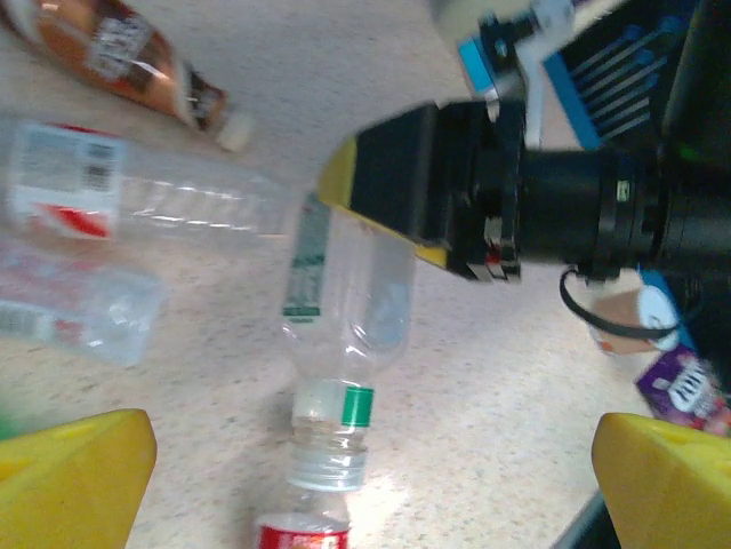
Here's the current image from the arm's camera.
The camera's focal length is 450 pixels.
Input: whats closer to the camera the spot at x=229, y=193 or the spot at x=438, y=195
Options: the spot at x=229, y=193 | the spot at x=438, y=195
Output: the spot at x=438, y=195
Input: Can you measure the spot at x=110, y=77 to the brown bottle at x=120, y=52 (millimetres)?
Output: 18 mm
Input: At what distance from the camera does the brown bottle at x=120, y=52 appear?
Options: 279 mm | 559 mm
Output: 279 mm
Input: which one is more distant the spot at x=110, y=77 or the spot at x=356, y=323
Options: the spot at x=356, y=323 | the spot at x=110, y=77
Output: the spot at x=110, y=77
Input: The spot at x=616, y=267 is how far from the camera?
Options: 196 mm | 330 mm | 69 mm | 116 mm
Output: 196 mm
